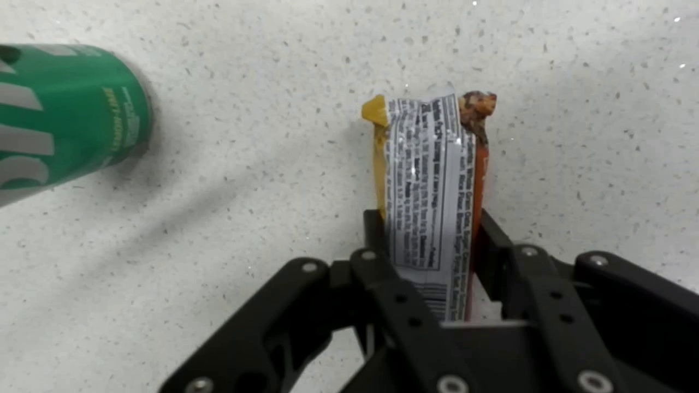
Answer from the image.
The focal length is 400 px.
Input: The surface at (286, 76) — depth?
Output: The depth is 18.4 cm.
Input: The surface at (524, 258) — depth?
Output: The depth is 11.9 cm.
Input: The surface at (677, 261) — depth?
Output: The depth is 18.9 cm.
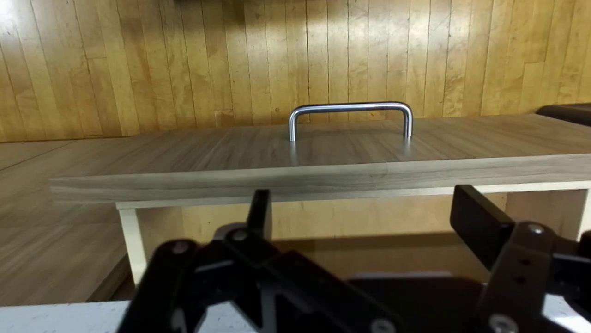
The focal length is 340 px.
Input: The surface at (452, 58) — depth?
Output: The depth is 98.1 cm.
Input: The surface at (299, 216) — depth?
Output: The depth is 35.6 cm.
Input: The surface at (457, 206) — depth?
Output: The depth is 15.4 cm.
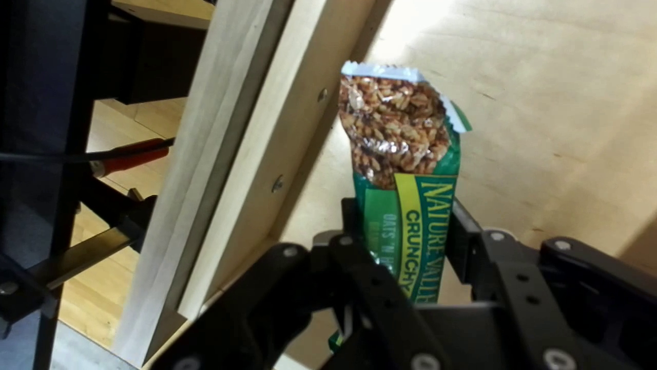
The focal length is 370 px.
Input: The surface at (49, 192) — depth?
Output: The depth is 21.9 cm.
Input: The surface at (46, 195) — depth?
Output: The depth is 22.0 cm.
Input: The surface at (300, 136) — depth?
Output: The depth is 21.7 cm.
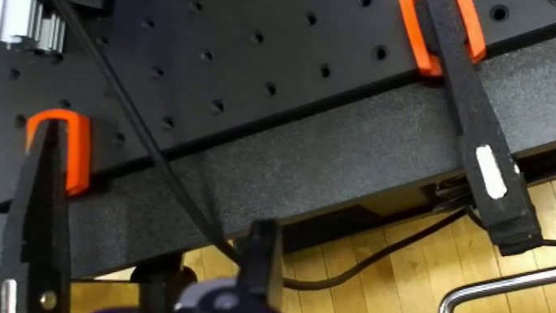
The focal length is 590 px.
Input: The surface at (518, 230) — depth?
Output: The depth is 21.0 cm.
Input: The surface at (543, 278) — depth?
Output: The depth is 26.8 cm.
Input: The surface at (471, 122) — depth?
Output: The depth is 20.2 cm.
